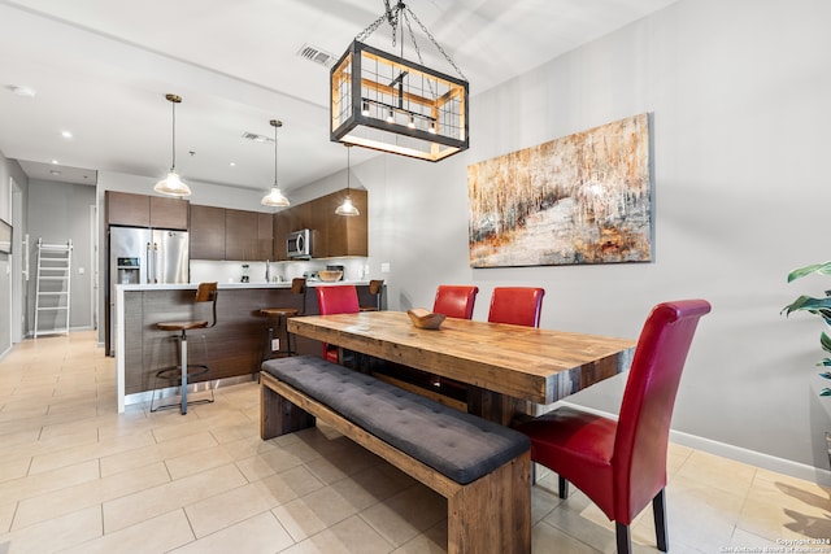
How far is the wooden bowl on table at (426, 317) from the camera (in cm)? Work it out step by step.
Edges: (406, 312), (443, 323)
Real size ≈ 22.5 cm
Size in pixels = sqrt((443 - 406)^2 + (323 - 312)^2) = 39 px
Focal length ≈ 370 px
Depth = focal length * real size / size in pixels = 370 * 22.5 / 39 = 213.5 cm
